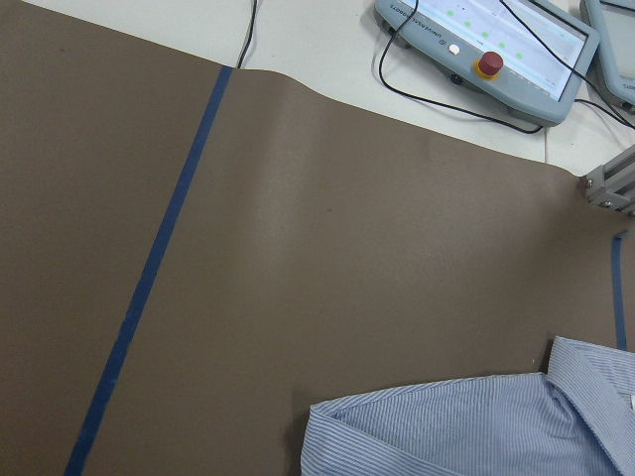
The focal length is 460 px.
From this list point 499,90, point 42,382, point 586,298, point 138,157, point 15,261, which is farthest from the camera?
point 499,90

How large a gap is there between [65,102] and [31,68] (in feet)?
0.142

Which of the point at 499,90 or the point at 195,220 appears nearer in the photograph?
the point at 195,220

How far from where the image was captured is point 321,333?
34.6 cm

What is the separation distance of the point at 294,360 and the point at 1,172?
255 mm

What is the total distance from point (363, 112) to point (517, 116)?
0.981 feet

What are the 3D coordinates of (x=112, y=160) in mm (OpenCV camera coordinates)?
(-161, -63, 361)

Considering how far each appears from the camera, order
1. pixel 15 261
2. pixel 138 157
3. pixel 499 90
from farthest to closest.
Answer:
pixel 499 90, pixel 138 157, pixel 15 261

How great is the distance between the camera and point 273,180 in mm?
387

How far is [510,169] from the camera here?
45.2 cm

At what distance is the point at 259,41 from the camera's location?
58.1cm

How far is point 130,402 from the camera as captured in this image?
29.9 centimetres

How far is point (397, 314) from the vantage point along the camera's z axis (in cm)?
36.6

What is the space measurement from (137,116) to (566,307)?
402 mm

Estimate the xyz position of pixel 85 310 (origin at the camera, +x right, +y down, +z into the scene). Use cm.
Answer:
(-15.8, 4.8, 31.4)

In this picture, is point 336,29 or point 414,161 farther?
point 336,29

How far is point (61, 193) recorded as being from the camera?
1.120ft

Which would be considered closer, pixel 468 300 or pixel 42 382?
pixel 42 382

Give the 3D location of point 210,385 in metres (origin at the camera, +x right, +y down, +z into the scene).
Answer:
(-0.073, 0.098, 0.314)

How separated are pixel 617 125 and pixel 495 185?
14.75 inches

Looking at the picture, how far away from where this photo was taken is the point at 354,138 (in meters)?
0.424

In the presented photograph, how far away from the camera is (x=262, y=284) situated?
0.350 meters

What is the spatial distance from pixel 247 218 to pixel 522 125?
17.53 inches
